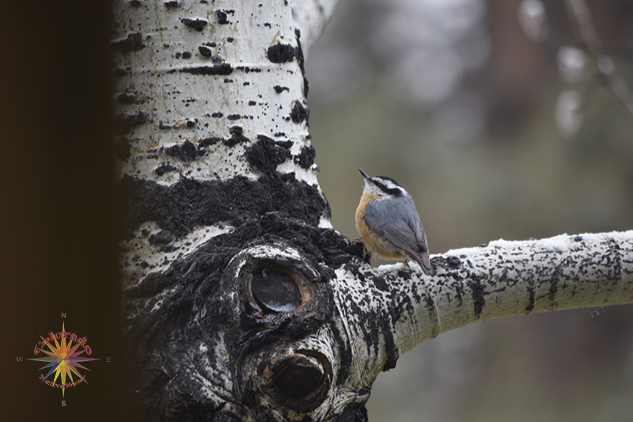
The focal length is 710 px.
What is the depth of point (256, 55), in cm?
38.7
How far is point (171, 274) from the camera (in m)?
0.359
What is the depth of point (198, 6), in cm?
37.5
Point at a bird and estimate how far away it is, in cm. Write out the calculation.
Position in the image: (391, 222)
Opposite edges: (358, 169), (427, 275)
Span in the image = sqrt((427 - 358)^2 + (275 - 169)^2) = 126 px
True span ≈ 10.3 cm
Depth = focal length * true span / span in the image = 710 * 10.3 / 126 = 58.0 cm
